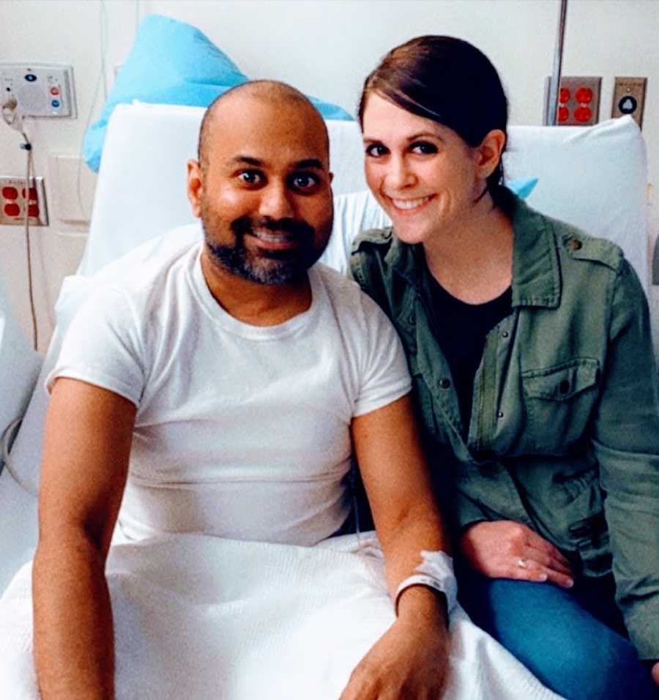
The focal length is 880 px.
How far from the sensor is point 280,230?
1053mm

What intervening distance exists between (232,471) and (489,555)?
369 mm

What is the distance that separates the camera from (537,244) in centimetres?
118

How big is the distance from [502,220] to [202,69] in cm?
92

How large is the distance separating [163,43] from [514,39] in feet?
2.64

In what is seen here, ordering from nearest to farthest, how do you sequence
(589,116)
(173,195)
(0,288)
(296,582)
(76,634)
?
1. (76,634)
2. (296,582)
3. (0,288)
4. (173,195)
5. (589,116)

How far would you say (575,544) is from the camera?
123 centimetres

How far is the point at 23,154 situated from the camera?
2.22 metres

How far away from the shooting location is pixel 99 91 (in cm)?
215

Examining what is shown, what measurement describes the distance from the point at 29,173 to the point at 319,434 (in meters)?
1.44

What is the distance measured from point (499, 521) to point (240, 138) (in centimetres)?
63

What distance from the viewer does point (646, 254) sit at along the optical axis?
163 cm

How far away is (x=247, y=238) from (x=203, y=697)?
0.52 metres

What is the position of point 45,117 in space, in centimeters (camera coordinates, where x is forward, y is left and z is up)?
(218, 70, 58)

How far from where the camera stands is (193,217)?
165 cm

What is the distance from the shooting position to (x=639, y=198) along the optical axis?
5.33ft

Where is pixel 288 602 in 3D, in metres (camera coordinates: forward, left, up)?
(1.05, 0.05, -0.30)

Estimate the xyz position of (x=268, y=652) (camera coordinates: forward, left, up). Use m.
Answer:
(1.00, 0.07, -0.34)

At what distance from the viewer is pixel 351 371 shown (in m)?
1.14

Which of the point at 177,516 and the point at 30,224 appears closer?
the point at 177,516

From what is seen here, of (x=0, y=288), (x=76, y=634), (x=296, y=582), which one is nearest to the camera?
(x=76, y=634)

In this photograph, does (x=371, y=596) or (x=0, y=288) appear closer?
(x=371, y=596)

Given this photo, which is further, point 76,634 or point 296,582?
point 296,582
